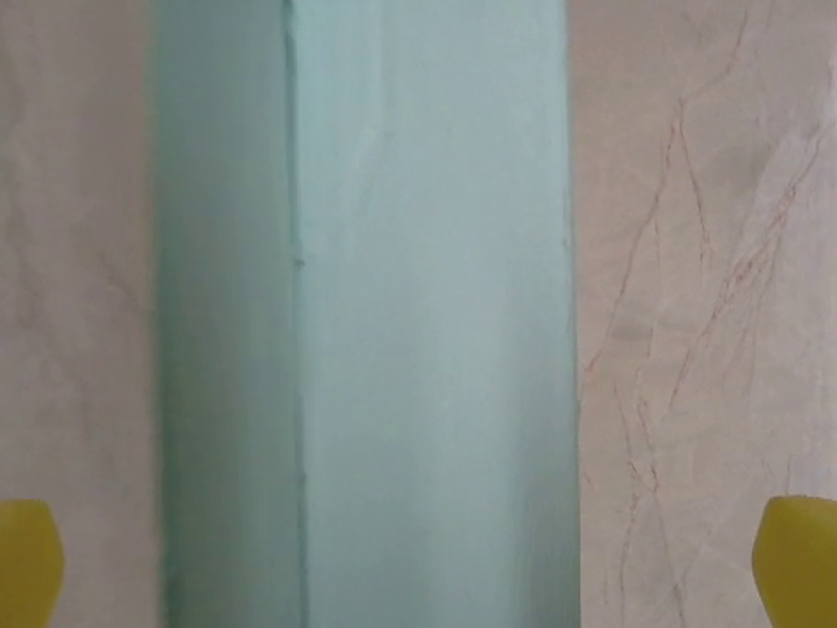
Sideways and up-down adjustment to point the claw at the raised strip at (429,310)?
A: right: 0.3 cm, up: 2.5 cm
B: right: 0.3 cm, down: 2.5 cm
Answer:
A: right: 0.3 cm, up: 2.5 cm
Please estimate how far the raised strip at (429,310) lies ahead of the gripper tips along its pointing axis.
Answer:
1.7 cm.
